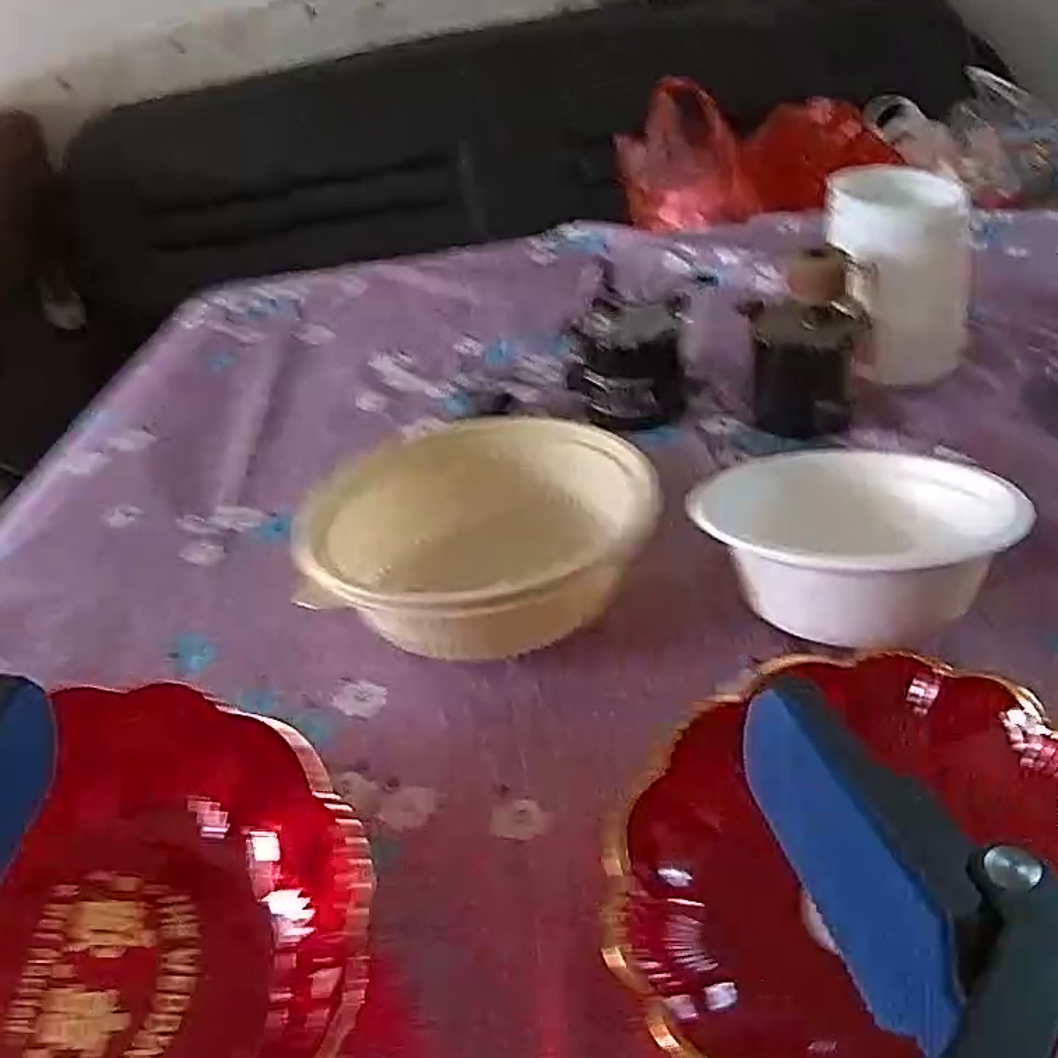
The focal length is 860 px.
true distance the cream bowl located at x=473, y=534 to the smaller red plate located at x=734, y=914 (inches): 9
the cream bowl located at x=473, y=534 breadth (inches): 5
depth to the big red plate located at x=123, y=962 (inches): 9
